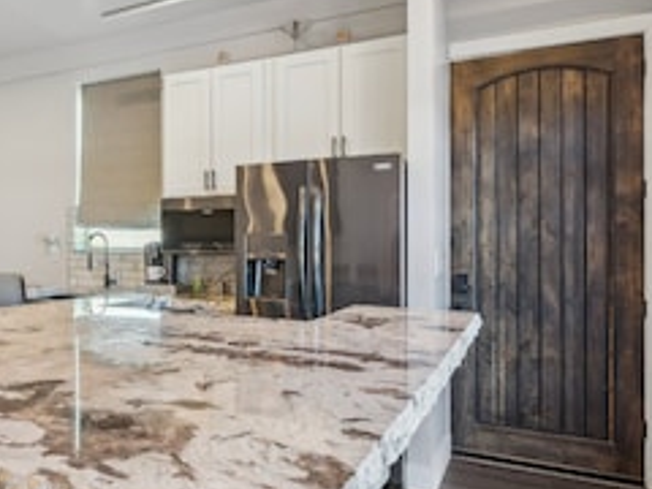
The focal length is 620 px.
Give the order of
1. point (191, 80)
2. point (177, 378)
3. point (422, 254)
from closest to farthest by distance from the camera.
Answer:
point (177, 378) → point (422, 254) → point (191, 80)

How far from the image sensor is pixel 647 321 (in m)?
3.79

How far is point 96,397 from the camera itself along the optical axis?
965 millimetres

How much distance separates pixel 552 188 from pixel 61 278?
3624mm

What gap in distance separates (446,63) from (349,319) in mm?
2352

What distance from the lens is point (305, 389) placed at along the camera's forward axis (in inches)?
43.5

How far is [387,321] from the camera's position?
2000 millimetres

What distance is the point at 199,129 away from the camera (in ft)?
13.8

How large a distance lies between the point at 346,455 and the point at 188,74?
3838mm

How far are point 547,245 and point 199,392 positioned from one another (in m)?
3.12

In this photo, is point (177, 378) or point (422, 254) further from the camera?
point (422, 254)

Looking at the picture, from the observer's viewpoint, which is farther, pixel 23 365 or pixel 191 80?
pixel 191 80

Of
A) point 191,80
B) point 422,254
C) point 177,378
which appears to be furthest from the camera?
point 191,80

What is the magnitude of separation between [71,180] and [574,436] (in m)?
3.87

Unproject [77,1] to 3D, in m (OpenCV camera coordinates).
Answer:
(-1.82, -1.79, 4.14)

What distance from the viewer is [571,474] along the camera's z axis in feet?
12.7

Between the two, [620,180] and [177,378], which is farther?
[620,180]

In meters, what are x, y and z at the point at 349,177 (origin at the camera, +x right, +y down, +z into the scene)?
(0.04, -0.36, 3.53)

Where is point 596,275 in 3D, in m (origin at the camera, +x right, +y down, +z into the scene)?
(1.24, 0.16, 3.84)

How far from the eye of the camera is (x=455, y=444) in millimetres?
4027

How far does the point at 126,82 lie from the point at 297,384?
4.34 m

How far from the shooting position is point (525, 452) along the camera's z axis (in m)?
3.94

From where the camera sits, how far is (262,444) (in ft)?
2.58
